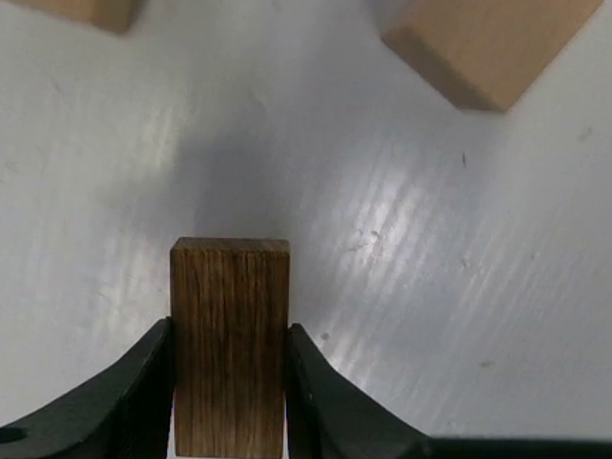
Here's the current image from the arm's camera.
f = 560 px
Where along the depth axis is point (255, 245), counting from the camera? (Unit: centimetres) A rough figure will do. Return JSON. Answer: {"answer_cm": 14}
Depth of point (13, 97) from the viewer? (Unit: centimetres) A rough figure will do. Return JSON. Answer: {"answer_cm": 15}
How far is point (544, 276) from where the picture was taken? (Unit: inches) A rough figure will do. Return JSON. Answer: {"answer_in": 7}
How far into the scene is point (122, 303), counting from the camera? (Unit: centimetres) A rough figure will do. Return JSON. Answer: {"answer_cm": 16}
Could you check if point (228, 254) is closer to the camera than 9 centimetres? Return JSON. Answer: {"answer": false}
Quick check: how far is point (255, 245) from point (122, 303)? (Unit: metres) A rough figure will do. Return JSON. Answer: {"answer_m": 0.05}
